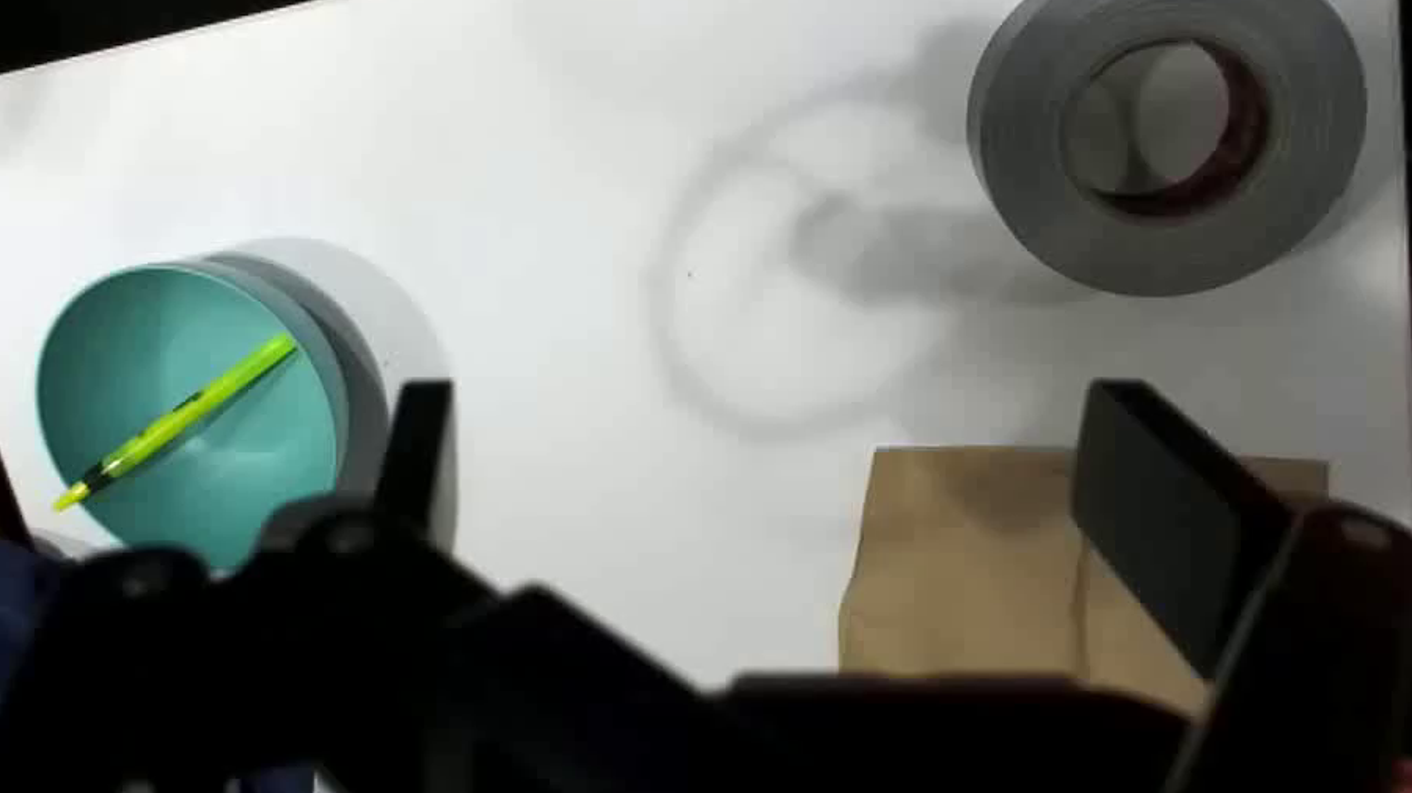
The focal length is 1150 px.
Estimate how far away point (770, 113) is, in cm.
55.8
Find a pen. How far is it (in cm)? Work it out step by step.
Location: (179, 423)
Edge pixels: (55, 508), (291, 339)
Apparent span = √((291 − 55)² + (508 − 339)²) = 290 px
True span ≈ 15.6 cm
Depth = focal length × true span / apparent span = 1150 × 15.6 / 290 = 61.9 cm
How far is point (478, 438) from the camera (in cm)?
63.6
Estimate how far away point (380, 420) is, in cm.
64.3
